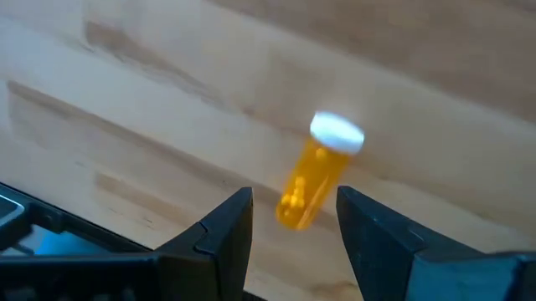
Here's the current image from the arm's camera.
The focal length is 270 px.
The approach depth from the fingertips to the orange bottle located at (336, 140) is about 4.3 centimetres.
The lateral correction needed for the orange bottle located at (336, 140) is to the right.
